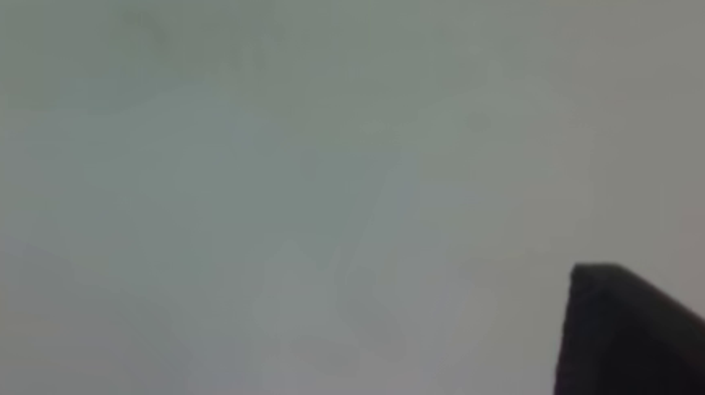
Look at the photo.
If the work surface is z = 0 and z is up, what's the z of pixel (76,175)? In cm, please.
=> 0.0
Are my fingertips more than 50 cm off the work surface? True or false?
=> false
